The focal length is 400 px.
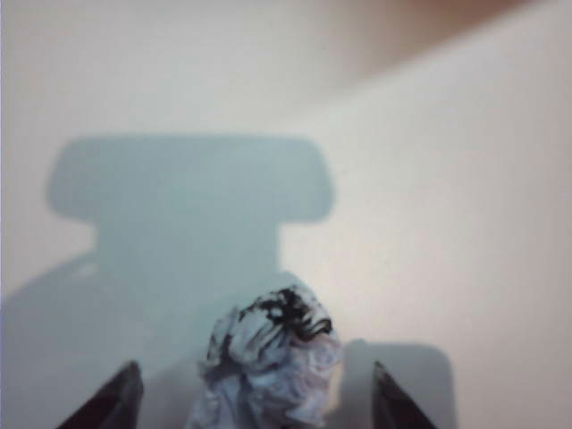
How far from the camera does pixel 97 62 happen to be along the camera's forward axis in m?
0.129

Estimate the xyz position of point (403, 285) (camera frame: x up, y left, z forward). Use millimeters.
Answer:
(-21, -33, 121)

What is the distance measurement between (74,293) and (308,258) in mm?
72

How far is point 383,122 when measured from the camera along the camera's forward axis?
125 millimetres

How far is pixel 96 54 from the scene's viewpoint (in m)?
0.129

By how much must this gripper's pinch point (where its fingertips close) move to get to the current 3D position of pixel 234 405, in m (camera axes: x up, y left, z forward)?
(-0.010, 0.006, 0.008)

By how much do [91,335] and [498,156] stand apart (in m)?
0.134

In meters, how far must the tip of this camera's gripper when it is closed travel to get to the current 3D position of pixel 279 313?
0.016

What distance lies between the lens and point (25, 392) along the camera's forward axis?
0.403 feet

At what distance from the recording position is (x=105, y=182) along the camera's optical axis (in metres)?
0.126

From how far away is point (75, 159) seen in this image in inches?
5.00

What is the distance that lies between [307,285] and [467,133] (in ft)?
0.220

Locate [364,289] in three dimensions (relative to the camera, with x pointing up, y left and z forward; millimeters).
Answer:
(-22, -21, 122)

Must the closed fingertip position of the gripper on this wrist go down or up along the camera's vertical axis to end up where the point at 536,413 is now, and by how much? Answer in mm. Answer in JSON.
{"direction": "down", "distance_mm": 20}

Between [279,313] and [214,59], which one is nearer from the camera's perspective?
[279,313]

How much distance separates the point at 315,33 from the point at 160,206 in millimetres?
72

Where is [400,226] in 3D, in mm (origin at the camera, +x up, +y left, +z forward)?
(-3, -32, 123)

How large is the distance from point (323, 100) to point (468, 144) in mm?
46

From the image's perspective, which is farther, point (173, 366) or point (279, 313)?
point (173, 366)

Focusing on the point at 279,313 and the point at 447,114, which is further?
the point at 447,114

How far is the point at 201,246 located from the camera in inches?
4.88

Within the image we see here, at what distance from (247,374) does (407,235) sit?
0.060 meters

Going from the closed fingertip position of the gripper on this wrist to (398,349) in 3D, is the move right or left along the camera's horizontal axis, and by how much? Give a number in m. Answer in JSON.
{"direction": "right", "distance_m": 0.040}

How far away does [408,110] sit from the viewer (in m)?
0.125

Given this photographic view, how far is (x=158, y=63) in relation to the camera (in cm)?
12.8
